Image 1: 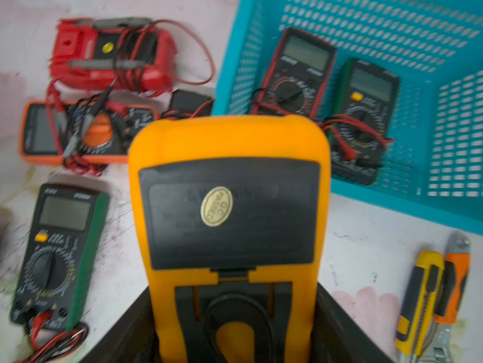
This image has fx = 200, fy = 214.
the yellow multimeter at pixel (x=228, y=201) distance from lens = 6.4 centimeters
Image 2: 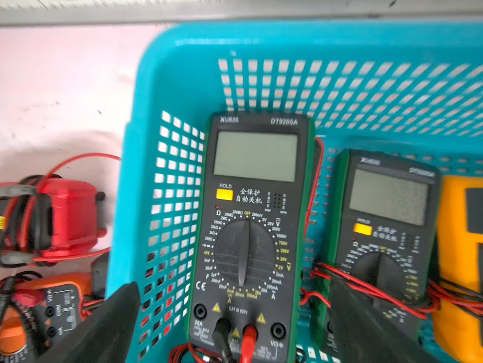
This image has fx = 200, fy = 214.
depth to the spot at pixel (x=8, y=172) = 24.5 centimeters
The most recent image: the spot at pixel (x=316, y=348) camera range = 18.8 centimeters
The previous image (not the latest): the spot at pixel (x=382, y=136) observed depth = 29.1 centimeters
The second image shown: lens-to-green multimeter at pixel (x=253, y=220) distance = 15.0 centimeters
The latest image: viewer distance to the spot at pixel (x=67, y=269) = 23.5 centimeters
